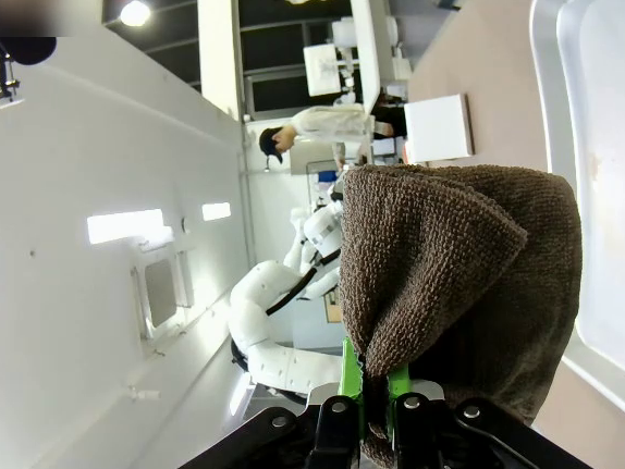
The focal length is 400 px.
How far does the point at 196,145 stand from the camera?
4.21 metres

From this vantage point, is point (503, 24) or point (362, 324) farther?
point (503, 24)

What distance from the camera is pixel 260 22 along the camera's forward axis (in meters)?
5.68

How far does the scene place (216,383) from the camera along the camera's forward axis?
3830 millimetres

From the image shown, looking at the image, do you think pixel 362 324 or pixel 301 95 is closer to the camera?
pixel 362 324

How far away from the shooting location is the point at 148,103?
10.210 ft

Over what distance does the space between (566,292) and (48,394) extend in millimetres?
2156

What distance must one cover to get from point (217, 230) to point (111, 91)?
230.3 centimetres

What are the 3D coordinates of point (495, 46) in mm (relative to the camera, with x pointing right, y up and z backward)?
(246, 251, -451)

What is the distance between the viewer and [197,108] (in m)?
4.36

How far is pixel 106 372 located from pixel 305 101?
5031 millimetres

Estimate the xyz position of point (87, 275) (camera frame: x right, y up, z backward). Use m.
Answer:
(-1.340, -0.242, -2.105)

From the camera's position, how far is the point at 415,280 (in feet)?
0.37

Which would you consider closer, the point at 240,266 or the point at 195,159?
the point at 195,159

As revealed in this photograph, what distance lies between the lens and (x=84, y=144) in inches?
85.94

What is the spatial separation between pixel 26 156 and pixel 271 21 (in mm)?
5081

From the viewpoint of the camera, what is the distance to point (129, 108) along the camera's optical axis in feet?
9.10

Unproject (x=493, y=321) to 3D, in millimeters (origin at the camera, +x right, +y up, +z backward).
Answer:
(63, -30, -126)

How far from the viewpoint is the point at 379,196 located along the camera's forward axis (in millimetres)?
114

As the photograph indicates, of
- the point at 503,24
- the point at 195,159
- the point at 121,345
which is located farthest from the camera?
the point at 195,159

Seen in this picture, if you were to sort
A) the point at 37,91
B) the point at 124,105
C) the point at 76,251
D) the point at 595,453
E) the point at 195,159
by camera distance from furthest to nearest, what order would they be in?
the point at 195,159 → the point at 124,105 → the point at 76,251 → the point at 37,91 → the point at 595,453

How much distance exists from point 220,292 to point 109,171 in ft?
7.34

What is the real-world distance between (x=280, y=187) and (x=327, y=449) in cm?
597.6
